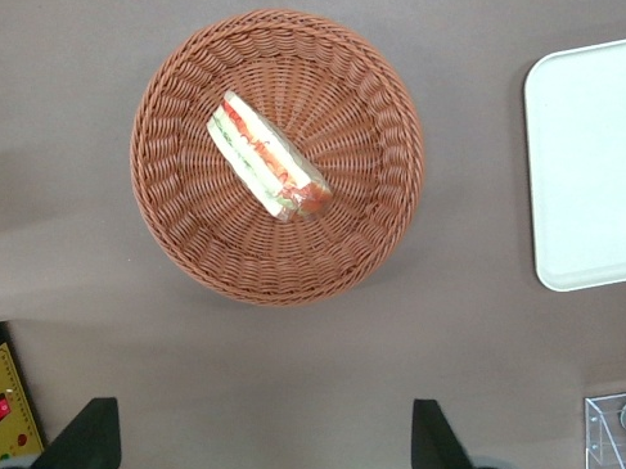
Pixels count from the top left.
Not the pixel distance, the real one: how far is the sandwich at (268, 174) from the tray at (625, 163) (inches)? A rough figure will do. Number only. 16
depth of the basket at (181, 208)
Report lengths in inches. A rough figure will do. Number only. 21
Along the viewing direction, how far away is the tray at (625, 163) (inches)? A rough figure will do. Number only. 22
Tell me the distance between the camera and the spot at (162, 400). Report lengths in inches. A rough figure will do. Number only. 25
Between the sandwich at (268, 174) and the spot at (496, 310), how much farther out is the latter (inches)? A rough figure will do. Number only. 6
Guess how far the spot at (379, 22) is from the lens. Report lengths in inches. A rough figure will do. Number only. 20
Check whether the distance from the camera to the spot at (160, 341) is below 10 inches. no
